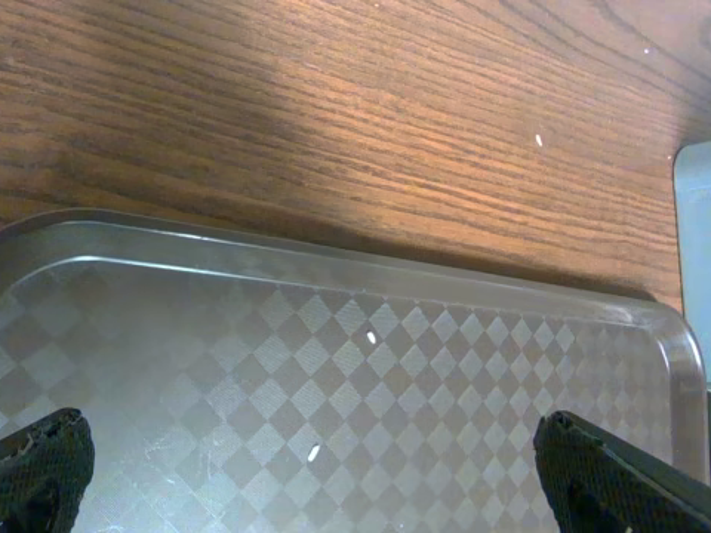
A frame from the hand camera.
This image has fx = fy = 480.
Find the distance between the dark brown serving tray at (279, 400) and the point at (5, 173). Reply in plain English. Roughly 13.0 cm in a straight line.
Determine the distance from the point at (344, 30) to the point at (597, 308). Reply in plain English. It's about 21.4 cm.
what depth is the dark brown serving tray at (279, 400) at
Reply in plain English. Estimated at 19.5 cm.
The point at (584, 250) closer than the point at (5, 173)? True or false? false
